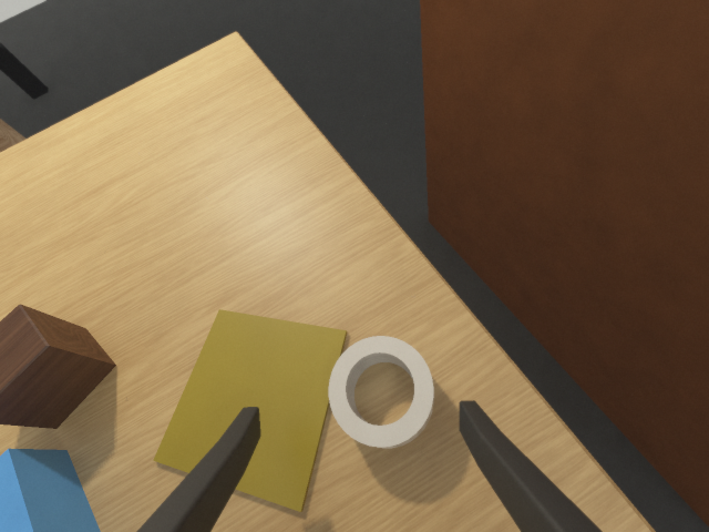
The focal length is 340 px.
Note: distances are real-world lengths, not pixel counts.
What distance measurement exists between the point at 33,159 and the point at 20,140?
106.5 cm

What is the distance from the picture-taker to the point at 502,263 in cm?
71.3

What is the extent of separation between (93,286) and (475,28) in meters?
0.516

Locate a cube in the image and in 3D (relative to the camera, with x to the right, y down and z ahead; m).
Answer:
(45, 368), at (-0.165, 0.055, 0.180)

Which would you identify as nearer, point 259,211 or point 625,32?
point 259,211

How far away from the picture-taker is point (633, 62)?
0.300m

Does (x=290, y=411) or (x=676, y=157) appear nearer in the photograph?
(x=290, y=411)

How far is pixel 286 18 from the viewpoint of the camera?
181.4cm

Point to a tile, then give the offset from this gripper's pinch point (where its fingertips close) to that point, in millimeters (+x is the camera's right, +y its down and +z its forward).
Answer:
(269,381), offset (-49, -3, 39)

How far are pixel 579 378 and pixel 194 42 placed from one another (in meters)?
2.367

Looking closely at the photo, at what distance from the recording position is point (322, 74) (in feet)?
4.825

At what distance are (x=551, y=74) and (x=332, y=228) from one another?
33.6cm

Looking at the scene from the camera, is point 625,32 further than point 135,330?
Yes

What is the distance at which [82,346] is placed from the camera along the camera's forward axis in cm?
20.3

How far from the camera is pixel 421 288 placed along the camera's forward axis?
0.641ft

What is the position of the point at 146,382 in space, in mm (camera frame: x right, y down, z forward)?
(-125, 71, 203)

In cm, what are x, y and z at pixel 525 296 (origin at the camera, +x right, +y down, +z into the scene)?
(35.6, 6.3, 70.0)

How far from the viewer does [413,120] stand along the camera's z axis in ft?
3.950

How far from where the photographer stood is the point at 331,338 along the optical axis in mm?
189
